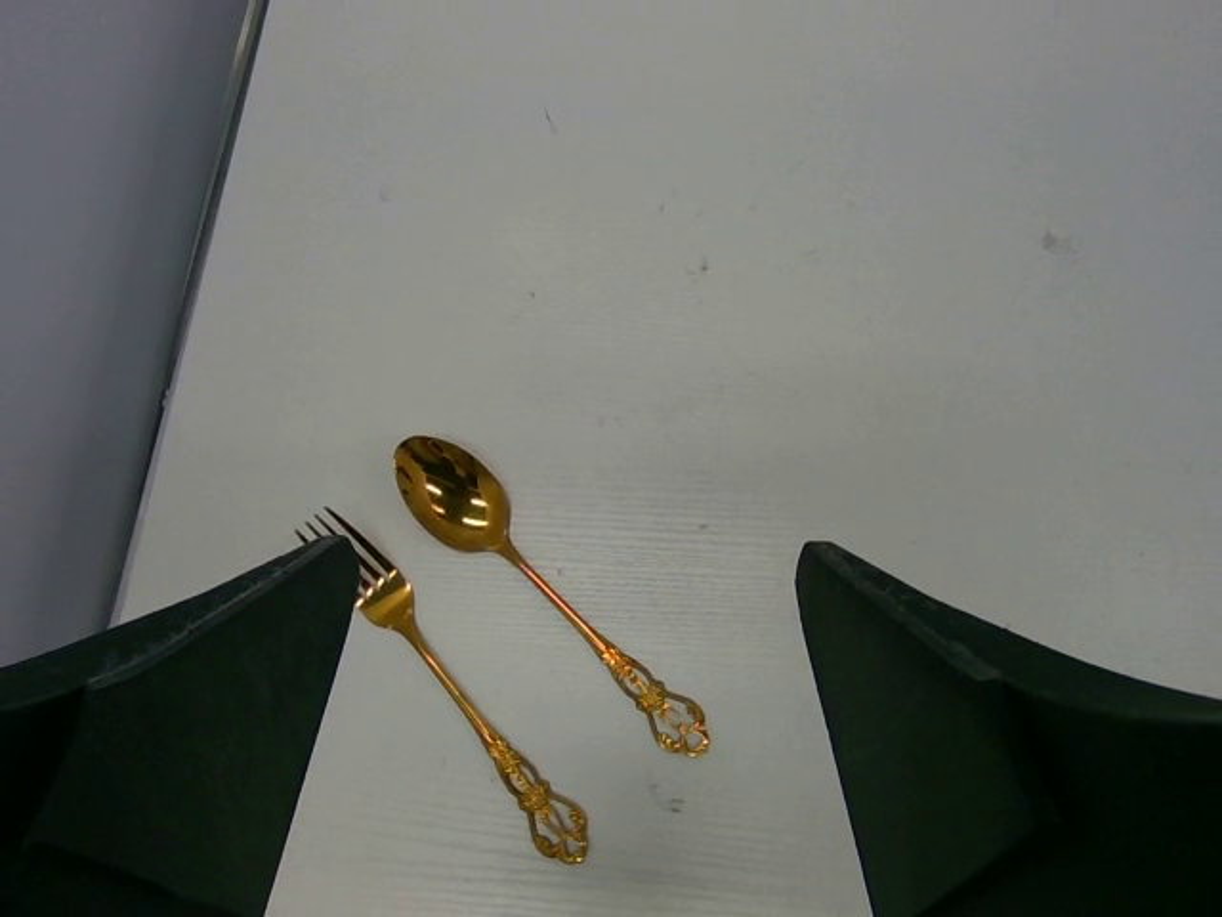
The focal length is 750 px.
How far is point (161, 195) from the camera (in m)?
0.445
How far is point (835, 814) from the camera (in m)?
0.332
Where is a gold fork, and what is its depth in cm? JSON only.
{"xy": [558, 820], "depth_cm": 33.9}
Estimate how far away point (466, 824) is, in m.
0.341
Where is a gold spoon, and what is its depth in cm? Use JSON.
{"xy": [451, 491], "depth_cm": 35.7}
